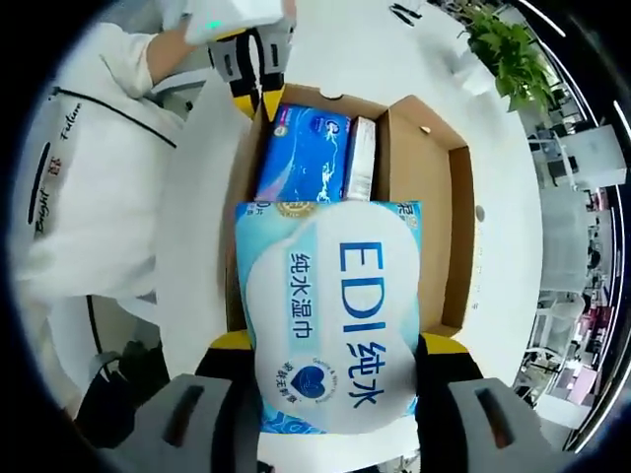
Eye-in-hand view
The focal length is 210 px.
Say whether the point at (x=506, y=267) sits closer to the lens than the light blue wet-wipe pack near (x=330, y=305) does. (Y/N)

N.

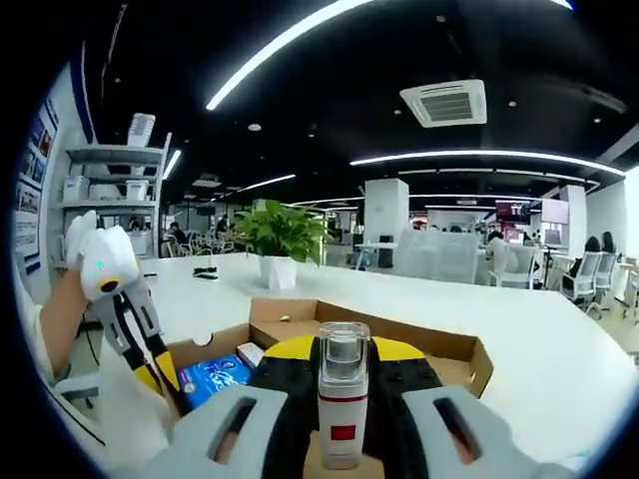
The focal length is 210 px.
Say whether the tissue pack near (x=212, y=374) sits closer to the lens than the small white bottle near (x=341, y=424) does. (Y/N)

N.

